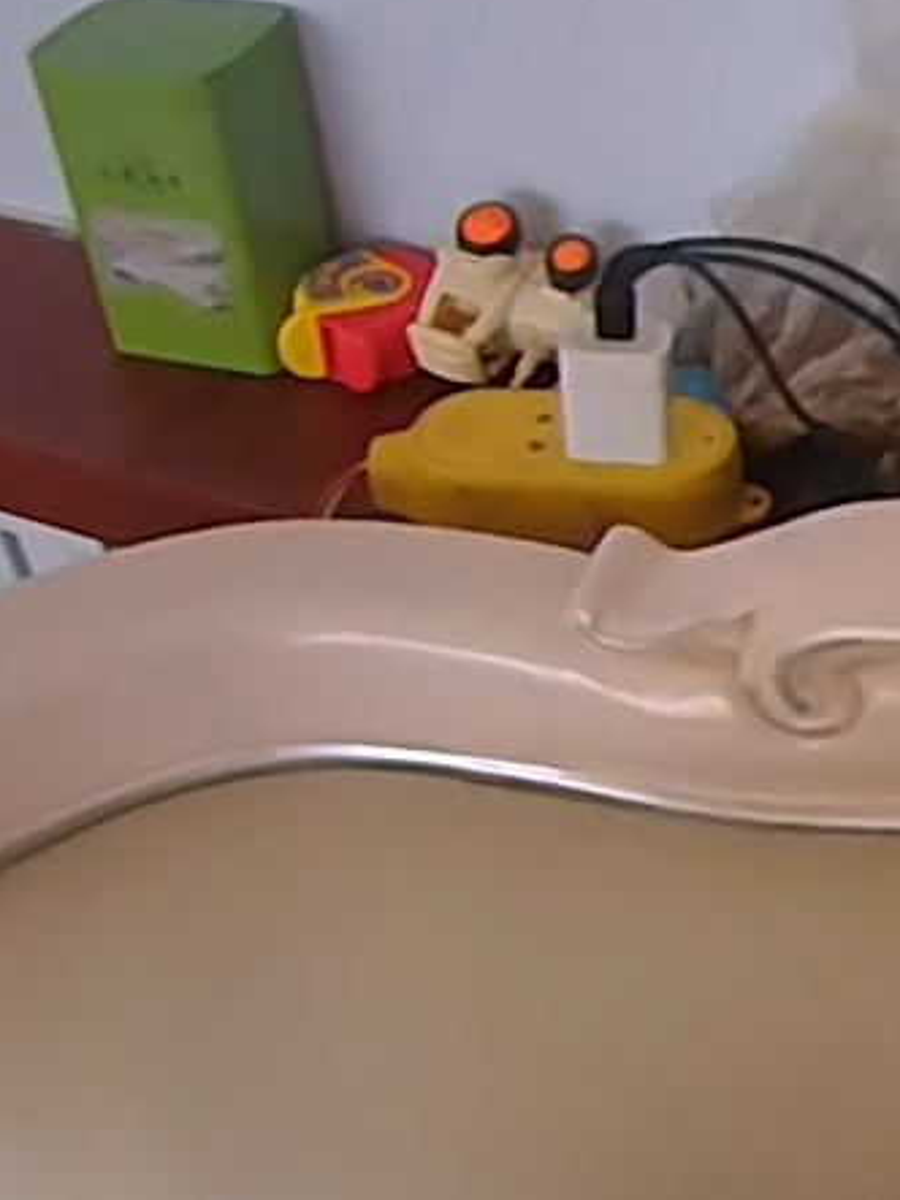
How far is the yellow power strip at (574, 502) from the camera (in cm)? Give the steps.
Endpoints: (361, 464), (746, 479)
Actual size ≈ 14.0 cm
Size in pixels = √((746 − 361)² + (479 − 464)²) = 385 px
Focal length ≈ 1590 px
Depth = focal length × actual size / size in pixels = 1590 × 14.0 / 385 = 57.8 cm
